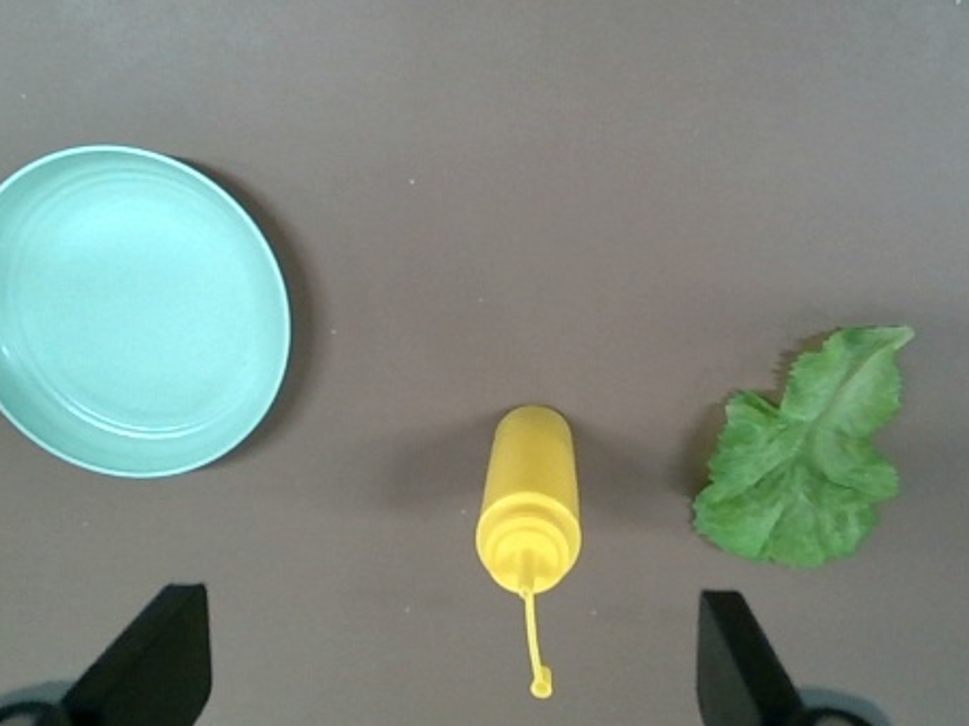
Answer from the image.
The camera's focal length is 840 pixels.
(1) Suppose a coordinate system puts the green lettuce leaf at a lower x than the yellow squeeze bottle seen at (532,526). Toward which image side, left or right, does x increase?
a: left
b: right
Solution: a
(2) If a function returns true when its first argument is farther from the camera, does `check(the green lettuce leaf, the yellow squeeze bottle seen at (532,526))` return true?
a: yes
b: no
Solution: a
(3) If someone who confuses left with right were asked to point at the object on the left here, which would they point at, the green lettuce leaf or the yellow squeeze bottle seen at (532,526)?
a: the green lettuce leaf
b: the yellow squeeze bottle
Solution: a
